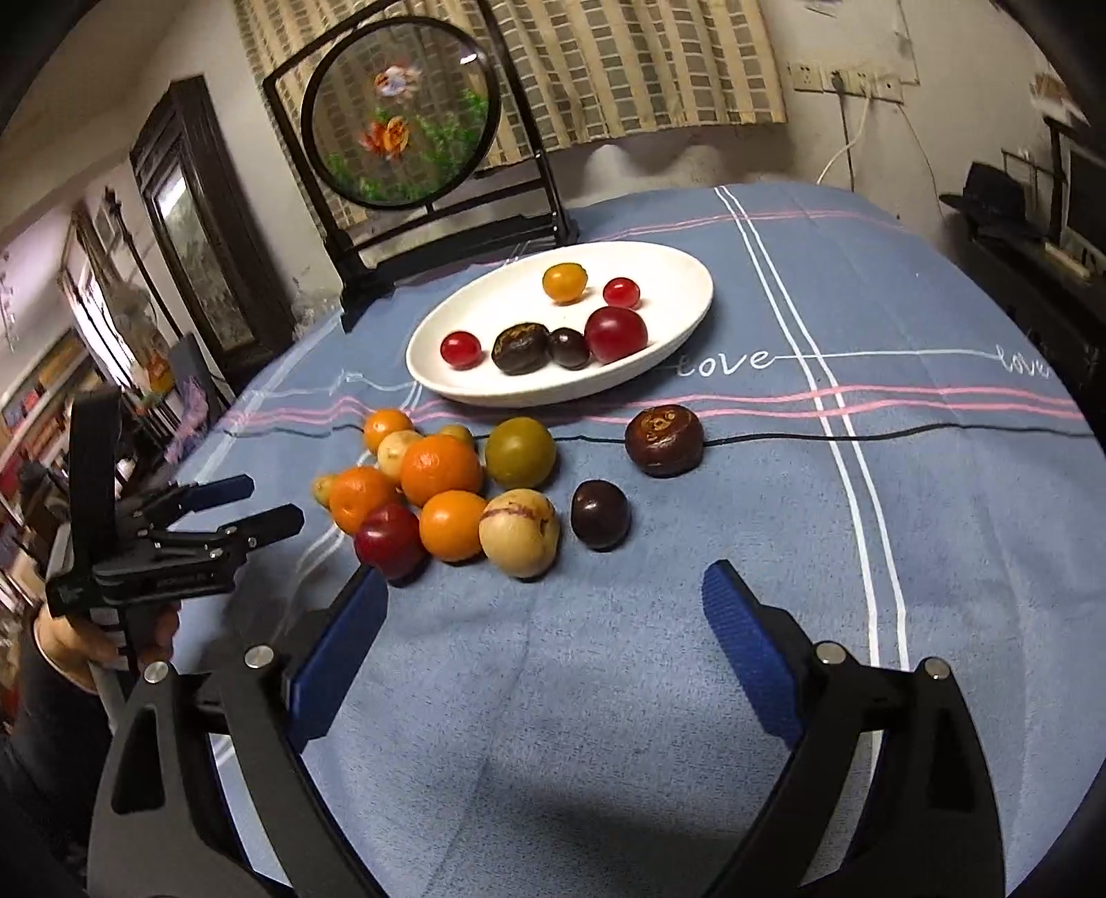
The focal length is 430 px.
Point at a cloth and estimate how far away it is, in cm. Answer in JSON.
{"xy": [562, 734], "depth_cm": 13.4}
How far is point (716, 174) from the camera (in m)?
0.872
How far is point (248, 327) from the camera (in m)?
1.353
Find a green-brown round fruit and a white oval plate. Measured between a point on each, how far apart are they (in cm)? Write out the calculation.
Green-brown round fruit: at (520, 450), depth ≈ 21.7 cm
White oval plate: at (677, 288), depth ≈ 32.1 cm
Difference across the image ≈ 18.1 cm
Depth difference = 32.1 - 21.7 = 10.4 cm
Distance = sqrt(difference across the image^2 + depth difference^2) = sqrt(18.1^2 + 10.4^2) = 20.9 cm
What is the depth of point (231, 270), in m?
1.158
